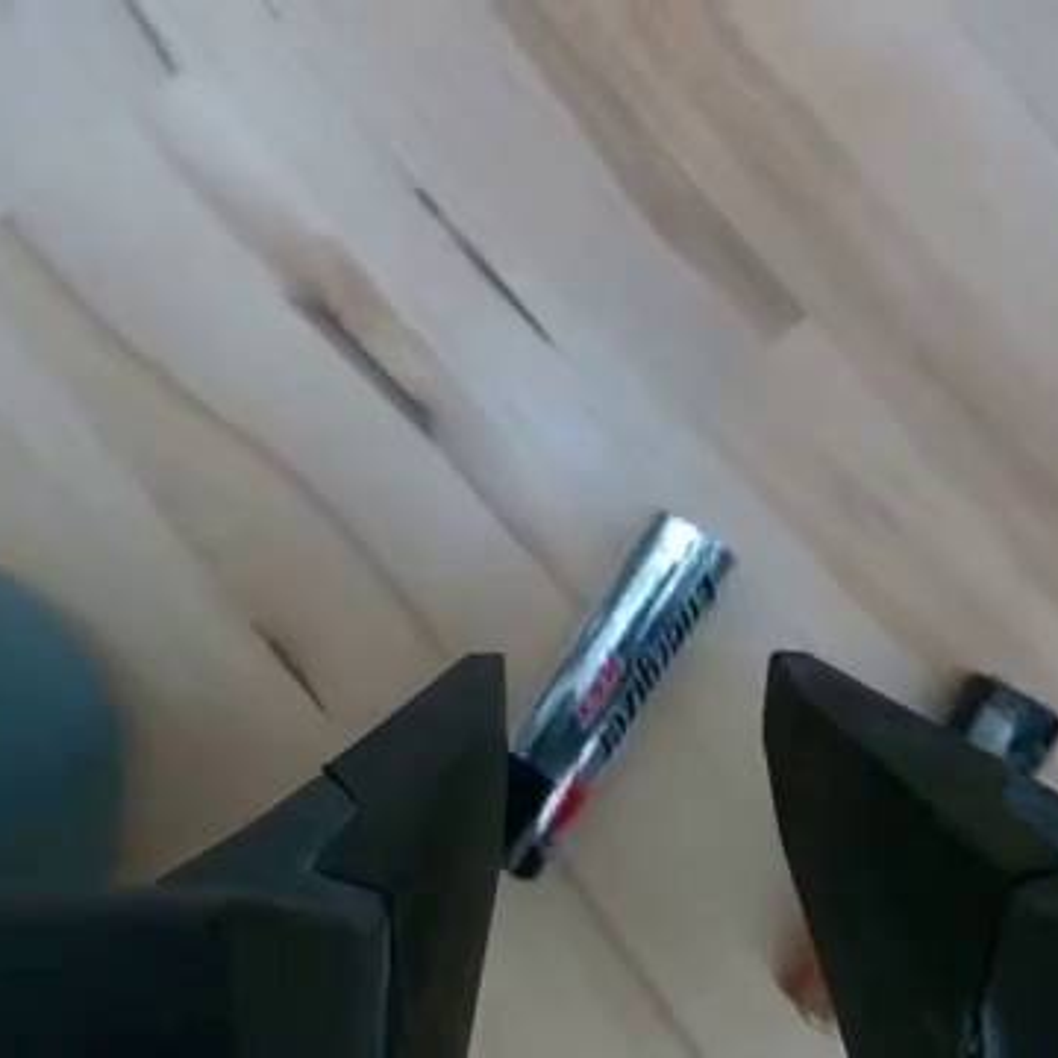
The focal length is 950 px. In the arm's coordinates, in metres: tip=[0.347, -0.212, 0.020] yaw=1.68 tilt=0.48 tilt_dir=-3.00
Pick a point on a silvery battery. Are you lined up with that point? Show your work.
Silvery battery: pixel (603, 692)
Spot straight below the gripper: (627, 687)
Offset right in the picture ≈ -0.003 m
Offset up in the picture ≈ -0.001 m
Picture right, in the arm's axes = (cos(yaw), sin(yaw)) = (cos(1.68), sin(1.68)) = (-0.109, 0.994)
Picture up, in the arm's axes = (-sin(yaw), cos(yaw)) = (-0.994, -0.109)
Move = offset right × picture right + offset up × picture up = -0.003 × (-0.109, 0.994) + (-0.001) × (-0.994, -0.109) = (0.001, -0.003) m
Target = tip + move = (0.347, -0.212) + (0.001, -0.003) = (0.348, -0.215) m
Length of the move = √(0.001² + (-0.003)²) = 0.003 m
Lined up (within 0.02 m)? 0.003 < 0.02, so yes
